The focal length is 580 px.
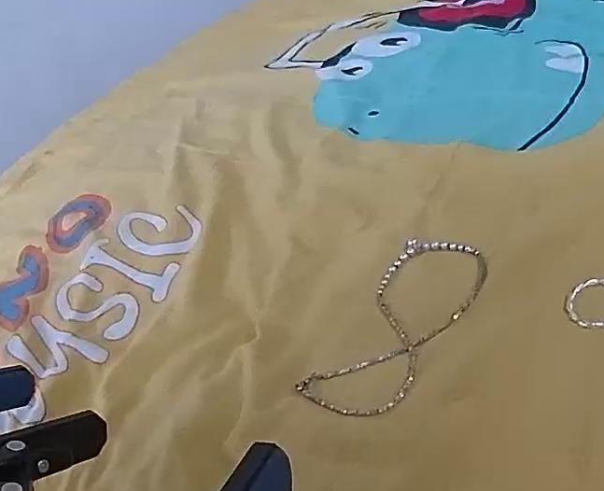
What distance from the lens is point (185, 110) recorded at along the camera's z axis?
711 millimetres

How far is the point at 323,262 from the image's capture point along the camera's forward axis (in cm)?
39.5

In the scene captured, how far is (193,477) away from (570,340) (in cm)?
21.8

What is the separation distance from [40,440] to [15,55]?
1651 millimetres

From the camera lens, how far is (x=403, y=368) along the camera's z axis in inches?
11.98

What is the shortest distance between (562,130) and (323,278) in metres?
0.230

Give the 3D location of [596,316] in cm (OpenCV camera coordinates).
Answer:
(15.9, 3.8, 28.2)

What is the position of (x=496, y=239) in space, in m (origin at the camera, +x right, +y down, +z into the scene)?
(0.124, -0.005, 0.354)

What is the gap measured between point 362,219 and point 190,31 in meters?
1.833

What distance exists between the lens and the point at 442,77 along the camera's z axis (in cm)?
57.3

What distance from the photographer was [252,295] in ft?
1.297

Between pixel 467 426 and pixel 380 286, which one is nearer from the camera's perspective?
pixel 467 426

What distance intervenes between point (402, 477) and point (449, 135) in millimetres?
306

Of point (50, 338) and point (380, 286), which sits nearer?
point (380, 286)

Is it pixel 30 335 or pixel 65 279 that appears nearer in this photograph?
pixel 30 335

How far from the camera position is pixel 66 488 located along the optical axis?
1.019 feet

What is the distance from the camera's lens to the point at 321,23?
87.6cm

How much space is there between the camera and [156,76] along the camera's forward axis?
0.945 meters

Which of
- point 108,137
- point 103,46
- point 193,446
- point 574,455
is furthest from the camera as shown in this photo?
point 103,46

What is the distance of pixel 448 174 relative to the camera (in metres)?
0.425

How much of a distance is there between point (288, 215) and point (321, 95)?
216mm

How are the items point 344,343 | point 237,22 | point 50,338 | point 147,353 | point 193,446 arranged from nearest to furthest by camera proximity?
point 193,446
point 344,343
point 147,353
point 50,338
point 237,22

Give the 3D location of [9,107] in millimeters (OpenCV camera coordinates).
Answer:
(-890, -407, 1518)
